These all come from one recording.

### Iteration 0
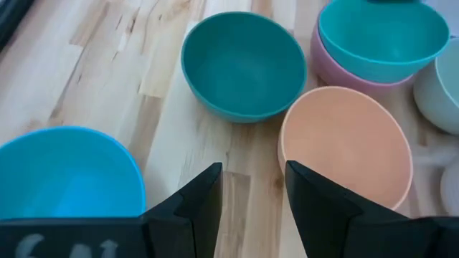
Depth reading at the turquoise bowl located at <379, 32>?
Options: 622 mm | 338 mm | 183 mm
338 mm
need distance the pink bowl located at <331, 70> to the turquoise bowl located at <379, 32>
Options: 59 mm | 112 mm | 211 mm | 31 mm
112 mm

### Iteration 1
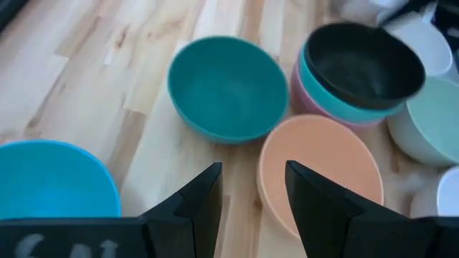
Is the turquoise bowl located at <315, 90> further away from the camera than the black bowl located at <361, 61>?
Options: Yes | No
No
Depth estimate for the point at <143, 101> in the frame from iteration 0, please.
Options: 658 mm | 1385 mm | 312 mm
312 mm
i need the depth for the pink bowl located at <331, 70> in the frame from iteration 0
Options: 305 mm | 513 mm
305 mm
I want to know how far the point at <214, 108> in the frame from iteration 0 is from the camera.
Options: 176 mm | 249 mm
249 mm
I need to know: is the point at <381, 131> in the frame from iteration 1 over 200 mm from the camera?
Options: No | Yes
Yes
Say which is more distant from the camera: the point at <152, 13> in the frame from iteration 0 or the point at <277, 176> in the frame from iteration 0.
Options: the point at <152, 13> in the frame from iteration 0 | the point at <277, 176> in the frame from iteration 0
the point at <152, 13> in the frame from iteration 0
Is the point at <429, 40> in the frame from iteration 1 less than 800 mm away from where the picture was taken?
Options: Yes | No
Yes
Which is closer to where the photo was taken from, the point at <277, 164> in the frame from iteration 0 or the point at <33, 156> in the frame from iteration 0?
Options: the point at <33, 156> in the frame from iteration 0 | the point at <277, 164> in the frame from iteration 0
the point at <33, 156> in the frame from iteration 0
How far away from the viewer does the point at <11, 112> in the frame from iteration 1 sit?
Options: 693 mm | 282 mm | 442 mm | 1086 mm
282 mm
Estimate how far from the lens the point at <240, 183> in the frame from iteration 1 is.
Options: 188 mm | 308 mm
308 mm
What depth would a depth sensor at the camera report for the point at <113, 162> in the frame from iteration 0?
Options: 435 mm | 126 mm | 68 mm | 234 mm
234 mm
